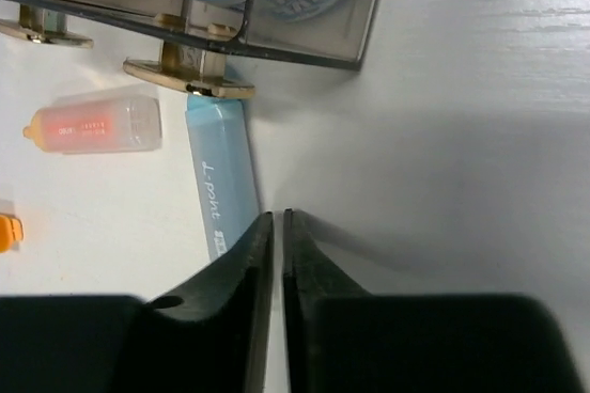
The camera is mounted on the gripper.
**Question:** Which sideways error, right or left from the camera's view, does the gripper have when the orange marker at (94, 126) is the reference?
A) right
B) left
**Answer:** A

**Question:** If a zoomed-in crop is centered on the orange marker at (94, 126) and I want it on the light-blue marker at (222, 174) instead, which way do I slide the crop, left or right?
A) left
B) right
**Answer:** B

